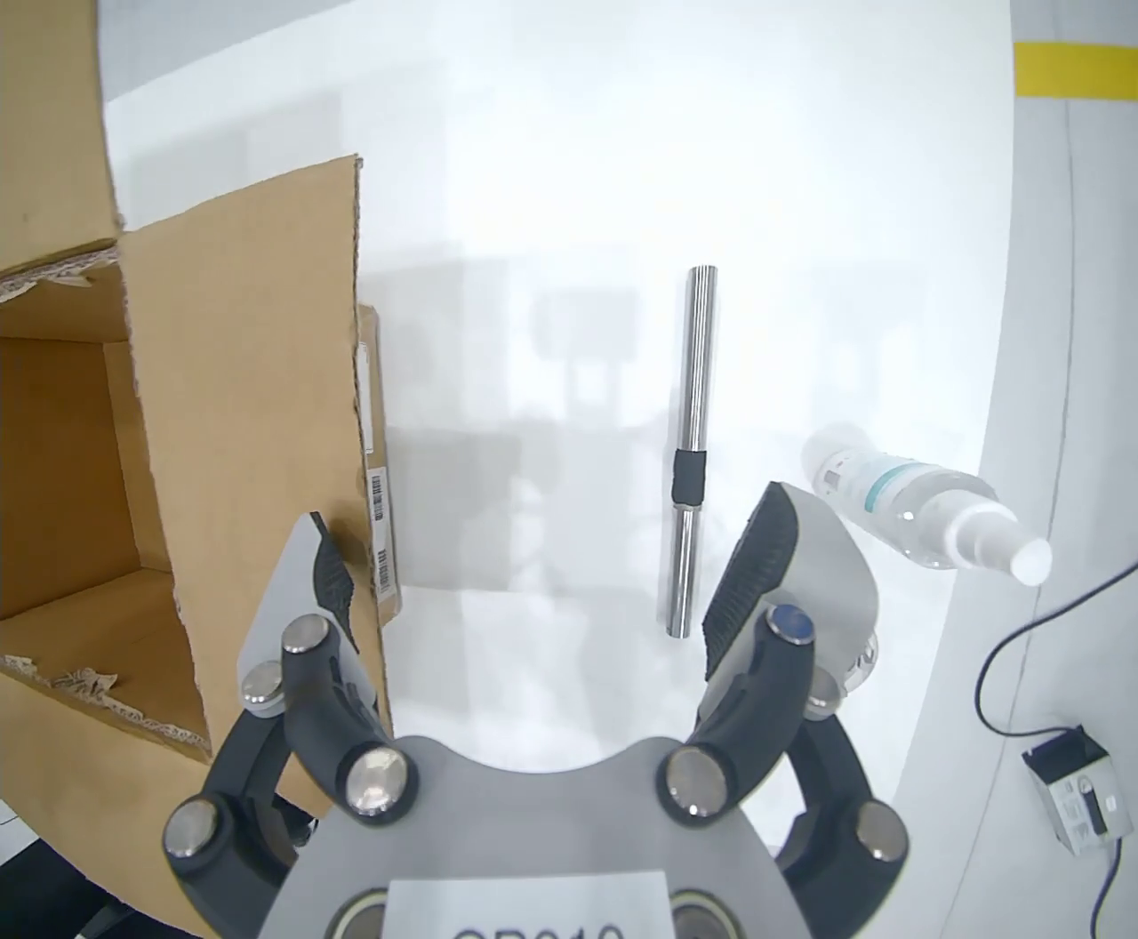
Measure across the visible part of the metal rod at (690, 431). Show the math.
Physical span ≈ 23.3 cm
Opposite edges: (678, 638), (701, 266)
Span in the image = √((701 - 678)² + (638 - 266)²) = 373 px
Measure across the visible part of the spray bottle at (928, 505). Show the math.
Physical span ≈ 3.9 cm
Opposite edges: (907, 557), (944, 468)
Span in the image = √((944 - 907)² + (557 - 468)²) = 96 px
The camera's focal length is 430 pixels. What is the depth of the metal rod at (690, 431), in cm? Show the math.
Distance = focal length × physical span / span in the image = 430 × 23.3 / 373 = 26.9 cm
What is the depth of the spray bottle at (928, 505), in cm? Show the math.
Distance = focal length × physical span / span in the image = 430 × 3.9 / 96 = 17.5 cm
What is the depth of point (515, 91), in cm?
25.2
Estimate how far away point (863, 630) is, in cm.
7.9
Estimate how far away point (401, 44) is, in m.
0.262
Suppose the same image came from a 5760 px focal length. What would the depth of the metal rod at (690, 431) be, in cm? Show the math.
Distance = focal length × physical span / span in the image = 5760 × 23.3 / 373 = 359.8 cm
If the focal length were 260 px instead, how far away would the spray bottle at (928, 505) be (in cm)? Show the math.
Distance = focal length × physical span / span in the image = 260 × 3.9 / 96 = 10.6 cm
